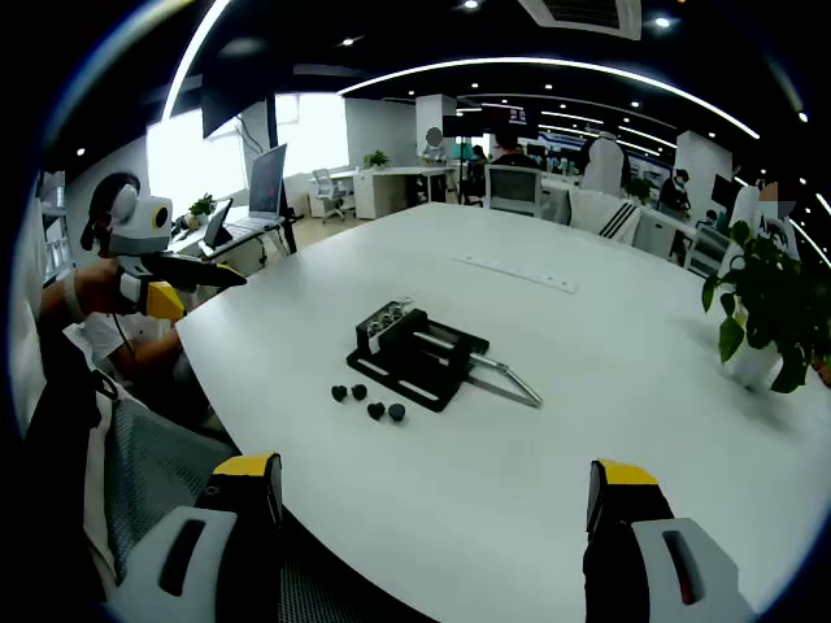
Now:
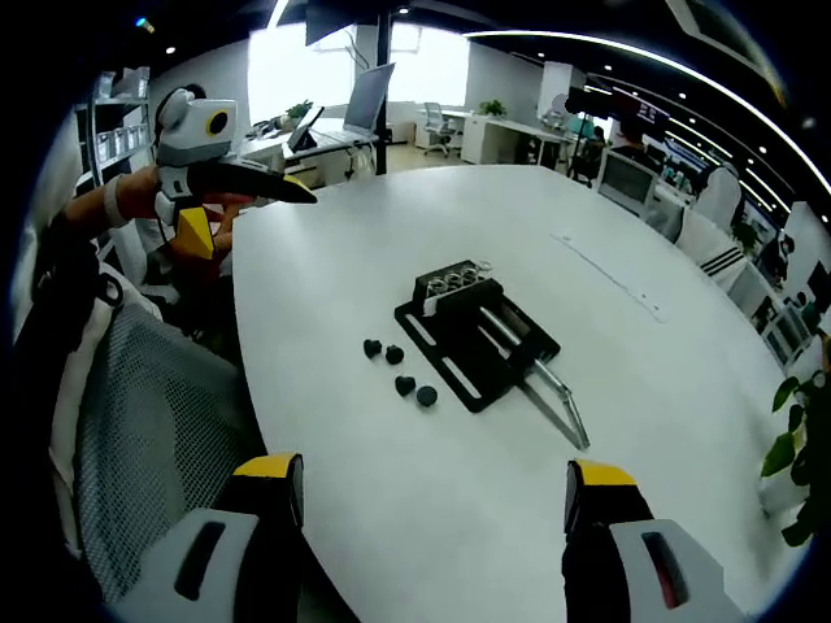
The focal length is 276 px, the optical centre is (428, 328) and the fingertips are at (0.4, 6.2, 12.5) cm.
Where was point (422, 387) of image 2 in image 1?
[390, 406]
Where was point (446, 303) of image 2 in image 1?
[385, 338]
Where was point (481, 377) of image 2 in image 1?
[433, 384]
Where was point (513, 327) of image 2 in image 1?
[445, 339]
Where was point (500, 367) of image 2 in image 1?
[446, 372]
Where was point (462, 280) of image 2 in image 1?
[393, 317]
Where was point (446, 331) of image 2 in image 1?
[393, 361]
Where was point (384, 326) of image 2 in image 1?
[343, 373]
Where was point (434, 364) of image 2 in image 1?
[392, 388]
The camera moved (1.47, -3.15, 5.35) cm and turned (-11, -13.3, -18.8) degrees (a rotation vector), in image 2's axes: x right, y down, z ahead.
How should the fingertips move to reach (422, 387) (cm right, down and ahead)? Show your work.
Same point in image 1: (390, 406)
Lens distortion: small
With the camera's turn undone = (390, 406) rotated by (11, 13.3, 18.8) degrees = (440, 346)
Shift in y = 346 - 387 = -41 px
Pixels from centre = 346 - 328 = 18 px
Depth = (focal length * move down - pixels from centre * move ahead) / shift = (276 * (-3.15) - 18 * 5.35) / (-41) = (-869.4 - 96.3) / (-41) = -965.7 / (-41) = 23.6 cm
Right of the camera = (x - centre x) * depth / focal length = (422 - 428) * 23.6 / 276 = -0.5 cm
Down from the camera = (y - centre y) * depth / focal length = (387 - 328) * 23.6 / 276 = 5.0 cm
Offset = (right, down, depth) - fingertips = (-0.5, 5.0, 23.6) - (0.4, 6.2, 12.5) = (-0.9, -1.2, 11.1) cm
Between the fingers? no
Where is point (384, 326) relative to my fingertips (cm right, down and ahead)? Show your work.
Same point in image 1: (343, 373)
Lens distortion: small
With the camera's turn undone = (343, 373) rotated by (11, 13.3, 18.8) degrees = (408, 301)
Shift in y = 301 - 326 = -25 px
Pixels from centre = 301 - 328 = -27 px
Depth = (focal length * move down - pixels from centre * move ahead) / shift = (276 * (-3.15) - (-27) * 5.35) / (-25) = (-869.4 - (-144.45)) / (-25) = -724.95 / (-25) = 29.0 cm
Right of the camera = (x - centre x) * depth / focal length = (384 - 428) * 29.0 / 276 = -4.6 cm
Down from the camera = (y - centre y) * depth / focal length = (326 - 328) * 29.0 / 276 = -0.2 cm
Offset = (right, down, depth) - fingertips = (-4.6, -0.2, 29.0) - (0.4, 6.2, 12.5) = (-5.0, -6.4, 16.5) cm
Between the fingers? no
